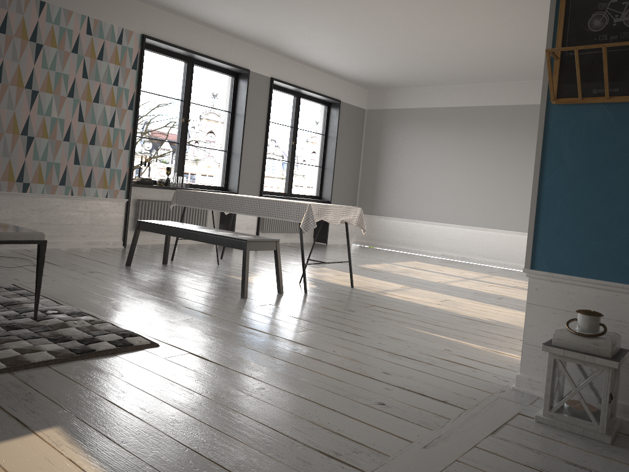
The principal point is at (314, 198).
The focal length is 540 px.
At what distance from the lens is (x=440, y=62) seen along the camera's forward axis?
26.4 ft

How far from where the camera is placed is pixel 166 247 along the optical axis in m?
5.58

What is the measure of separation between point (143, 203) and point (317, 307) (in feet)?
12.3

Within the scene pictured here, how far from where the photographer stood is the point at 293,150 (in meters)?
9.29

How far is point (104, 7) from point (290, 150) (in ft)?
12.7

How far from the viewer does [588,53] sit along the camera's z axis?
2547 mm

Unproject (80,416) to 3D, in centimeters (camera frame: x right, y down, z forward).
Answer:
(-82, 77, 191)

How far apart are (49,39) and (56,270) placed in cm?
265

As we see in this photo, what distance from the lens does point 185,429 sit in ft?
6.19

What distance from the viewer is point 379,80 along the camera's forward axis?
9.65 meters

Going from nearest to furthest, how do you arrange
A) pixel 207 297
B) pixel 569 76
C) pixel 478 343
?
pixel 569 76, pixel 478 343, pixel 207 297

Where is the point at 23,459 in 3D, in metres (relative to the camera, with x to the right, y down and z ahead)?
(-0.86, 0.76, 1.60)

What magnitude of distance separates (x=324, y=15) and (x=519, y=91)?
3932 millimetres

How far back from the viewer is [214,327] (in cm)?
330

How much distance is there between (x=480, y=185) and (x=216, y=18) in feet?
16.3

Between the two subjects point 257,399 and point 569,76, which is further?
point 569,76

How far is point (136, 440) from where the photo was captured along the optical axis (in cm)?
178

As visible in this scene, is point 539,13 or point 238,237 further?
point 539,13

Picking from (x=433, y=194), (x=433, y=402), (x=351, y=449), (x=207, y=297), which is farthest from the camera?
(x=433, y=194)

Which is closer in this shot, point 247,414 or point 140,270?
point 247,414

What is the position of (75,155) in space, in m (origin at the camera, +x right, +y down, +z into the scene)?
(-2.70, -0.49, 6.13)

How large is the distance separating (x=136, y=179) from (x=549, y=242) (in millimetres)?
5460

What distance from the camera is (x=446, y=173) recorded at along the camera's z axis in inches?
372
